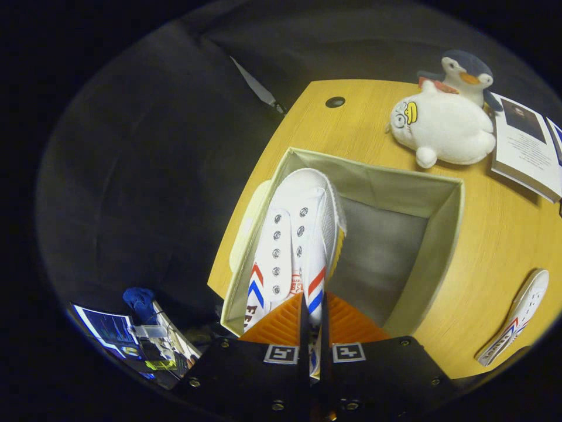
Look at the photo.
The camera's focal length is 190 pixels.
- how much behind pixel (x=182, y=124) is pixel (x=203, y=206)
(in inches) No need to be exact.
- 8 inches
